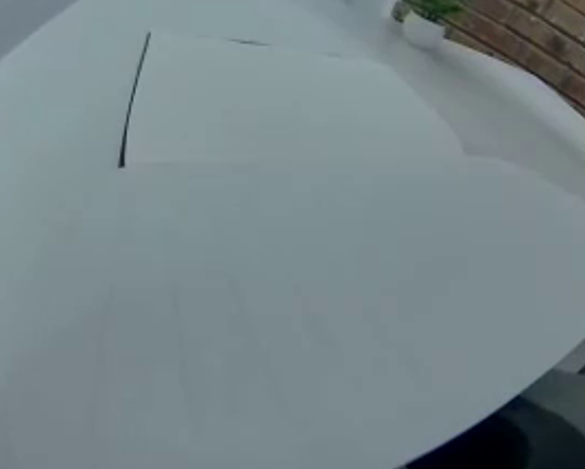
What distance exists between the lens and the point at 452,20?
631mm

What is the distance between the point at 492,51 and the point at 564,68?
18.1 cm

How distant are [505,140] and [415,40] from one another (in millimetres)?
216

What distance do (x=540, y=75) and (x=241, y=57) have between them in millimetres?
710

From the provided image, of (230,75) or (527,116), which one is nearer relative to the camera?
(230,75)

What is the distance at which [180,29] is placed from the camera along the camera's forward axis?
10.01 inches

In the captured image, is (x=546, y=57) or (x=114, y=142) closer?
(x=114, y=142)

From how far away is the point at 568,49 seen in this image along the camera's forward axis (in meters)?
0.472

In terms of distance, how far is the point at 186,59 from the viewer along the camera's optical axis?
218 millimetres

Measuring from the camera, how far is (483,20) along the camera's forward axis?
57.8 cm

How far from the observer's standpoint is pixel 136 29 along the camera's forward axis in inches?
9.40

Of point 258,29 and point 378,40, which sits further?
point 378,40

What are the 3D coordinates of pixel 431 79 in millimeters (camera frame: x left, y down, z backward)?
(-149, -174, -318)

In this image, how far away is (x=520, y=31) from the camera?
0.530 meters

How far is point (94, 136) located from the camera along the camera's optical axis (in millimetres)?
164

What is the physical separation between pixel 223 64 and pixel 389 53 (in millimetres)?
219

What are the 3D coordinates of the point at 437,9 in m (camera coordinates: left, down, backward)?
(-0.177, -0.296, -0.339)
